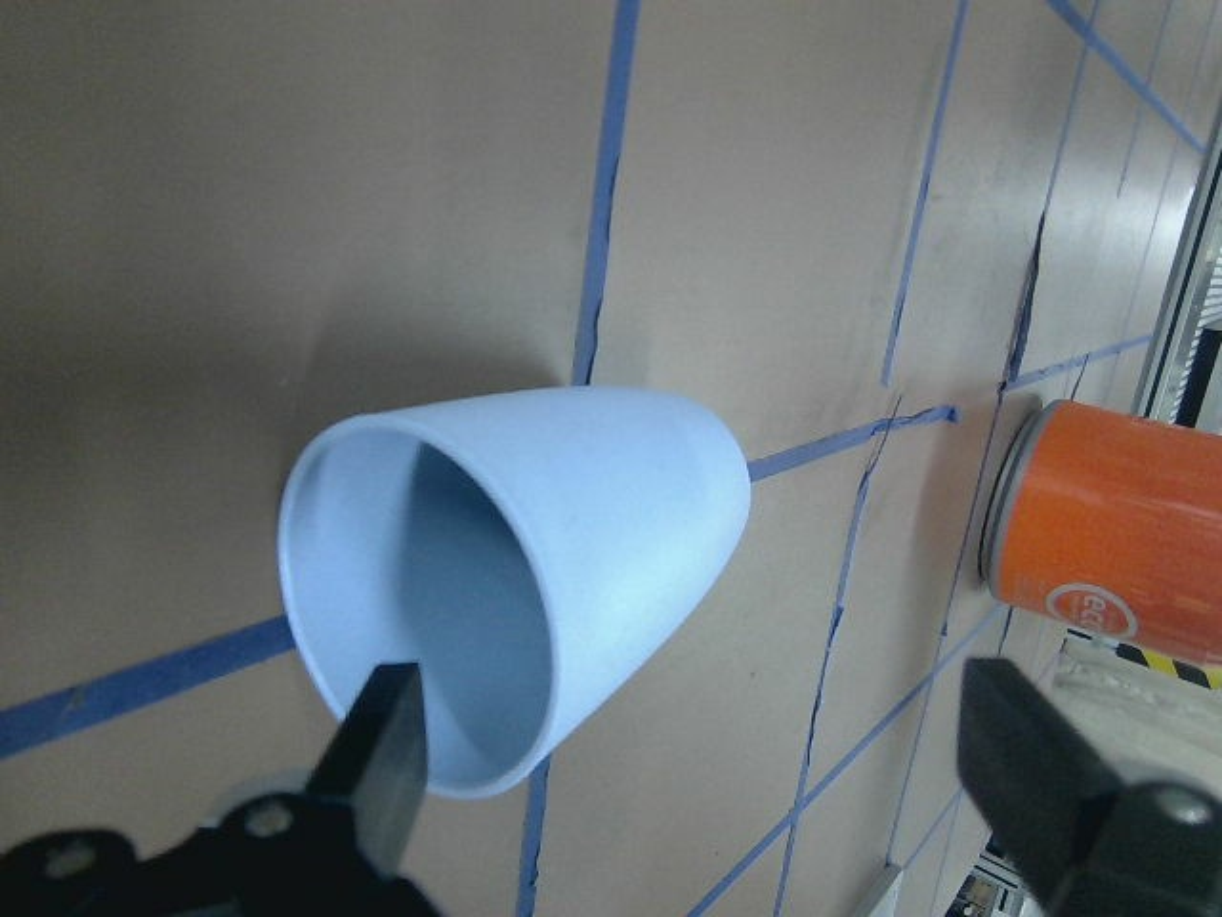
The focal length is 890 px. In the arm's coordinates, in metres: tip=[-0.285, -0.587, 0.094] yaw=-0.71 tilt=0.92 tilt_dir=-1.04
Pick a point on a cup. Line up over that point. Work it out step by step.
Cup: at (575, 545)
Going straight down, the gripper lands at: (606, 628)
Error right in the image ~ -0.002 m
Error up in the image ~ 0.018 m
Image right, in the arm's axes = (cos(yaw), sin(yaw)) = (cos(-0.71), sin(-0.71)) = (0.758, -0.652)
Image up, in the arm's axes = (-sin(yaw), cos(yaw)) = (0.652, 0.758)
Move = error right * image right + error up * image up = -0.002 * (0.758, -0.652) + 0.018 * (0.652, 0.758) = (0.010, 0.015) m
Target = tip + move = (-0.285, -0.587) + (0.010, 0.015) = (-0.275, -0.572) m
Distance to move = sqrt(0.010**2 + 0.015**2) = 0.018 m
Lined up before moving (within 0.02 m)? 0.018 < 0.02, so yes
